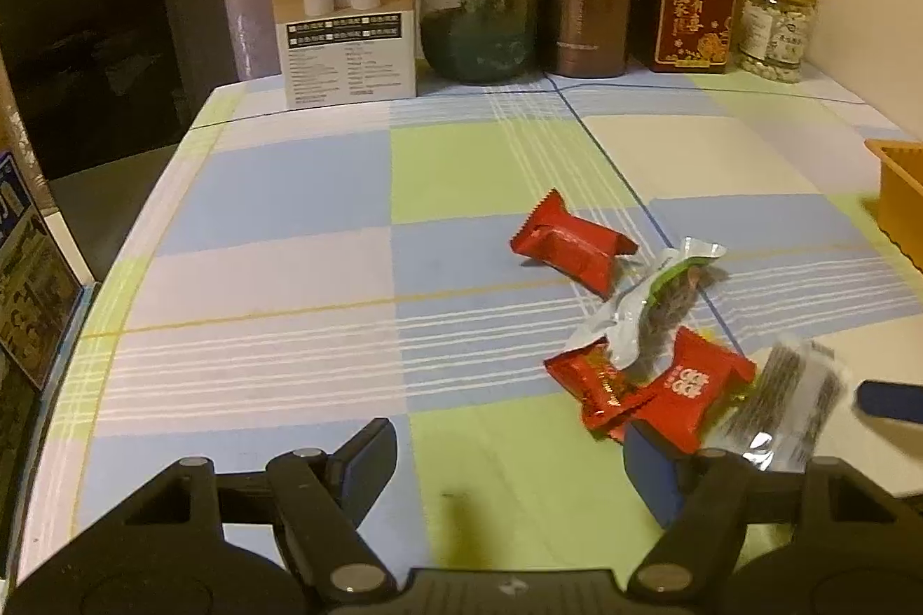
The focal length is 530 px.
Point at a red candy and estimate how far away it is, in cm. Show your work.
Location: (578, 248)
Endpoints: (528, 216), (611, 271)
Apparent span = √((611 - 528)² + (271 - 216)²) = 100 px
Real span ≈ 5.9 cm
Distance from the camera = focal length · real span / apparent span = 530 · 5.9 / 100 = 31.3 cm
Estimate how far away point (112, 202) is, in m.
0.639
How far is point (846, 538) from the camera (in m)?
0.060
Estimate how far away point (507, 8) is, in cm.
46.4
